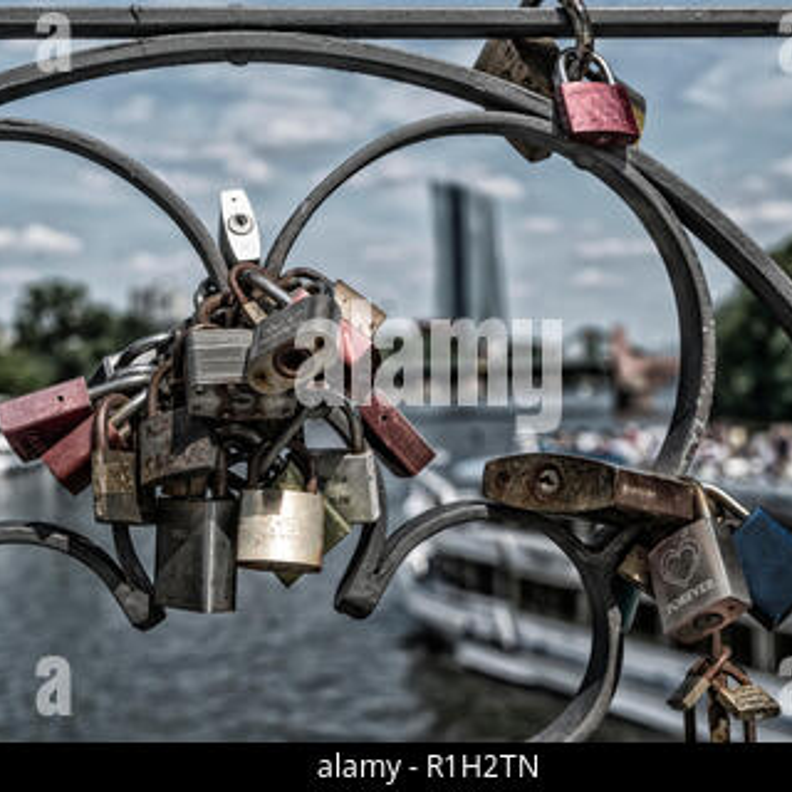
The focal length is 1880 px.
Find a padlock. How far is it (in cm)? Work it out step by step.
Position in the image: (587, 488)
Opposite edges: (483, 473), (694, 503)
Span in the image = √((694 - 483)² + (503 - 473)²) = 213 px
True span ≈ 8.1 cm
Distance = focal length × true span / span in the image = 1880 × 8.1 / 213 = 71.5 cm
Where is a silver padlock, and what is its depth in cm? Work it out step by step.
Position in the image: (699, 577)
Opposite edges: (694, 642), (701, 488)
Span in the image = √((701 - 694)² + (642 - 488)²) = 154 px
True span ≈ 5.8 cm
Distance = focal length × true span / span in the image = 1880 × 5.8 / 154 = 70.8 cm
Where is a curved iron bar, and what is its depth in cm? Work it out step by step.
Position in the image: (637, 201)
Opposite edges: (389, 132), (711, 340)
Span in the image = √((711 - 389)² + (340 - 132)²) = 383 px
True span ≈ 14.8 cm
Distance = focal length × true span / span in the image = 1880 × 14.8 / 383 = 72.6 cm
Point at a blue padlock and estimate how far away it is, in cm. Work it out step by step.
Position in the image: (775, 568)
Opposite edges: (758, 508), (790, 612)
Span in the image = √((790 - 758)² + (612 - 508)²) = 109 px
True span ≈ 4.2 cm
Distance = focal length × true span / span in the image = 1880 × 4.2 / 109 = 72.4 cm
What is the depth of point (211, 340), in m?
0.676
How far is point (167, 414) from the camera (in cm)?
69.0
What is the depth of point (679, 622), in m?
0.719
